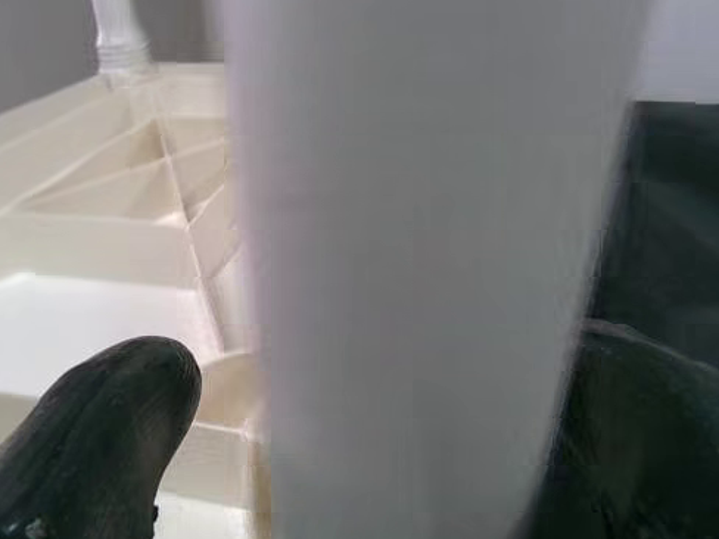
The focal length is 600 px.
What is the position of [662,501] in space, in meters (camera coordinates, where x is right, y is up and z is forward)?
(0.034, -0.026, 0.067)

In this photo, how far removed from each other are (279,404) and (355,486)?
0.013 meters

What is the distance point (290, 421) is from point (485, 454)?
2.0cm

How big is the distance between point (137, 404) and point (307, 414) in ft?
0.090

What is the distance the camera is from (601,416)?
75 millimetres

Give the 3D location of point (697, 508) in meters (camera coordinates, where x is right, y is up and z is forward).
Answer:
(0.036, -0.025, 0.064)

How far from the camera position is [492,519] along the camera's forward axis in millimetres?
64

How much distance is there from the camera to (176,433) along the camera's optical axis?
0.274ft

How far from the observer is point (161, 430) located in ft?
0.257

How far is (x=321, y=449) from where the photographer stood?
0.062 metres

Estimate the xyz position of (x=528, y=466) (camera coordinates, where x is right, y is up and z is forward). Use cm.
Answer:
(1.8, -2.1, 6.2)

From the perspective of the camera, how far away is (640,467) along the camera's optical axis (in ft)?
0.231

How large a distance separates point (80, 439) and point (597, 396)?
6.2cm

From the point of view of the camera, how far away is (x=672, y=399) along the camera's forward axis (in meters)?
0.068

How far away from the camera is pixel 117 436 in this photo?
0.068 m

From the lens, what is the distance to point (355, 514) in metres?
0.065

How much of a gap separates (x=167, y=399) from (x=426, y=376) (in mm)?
43

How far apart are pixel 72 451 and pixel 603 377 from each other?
6.2 cm
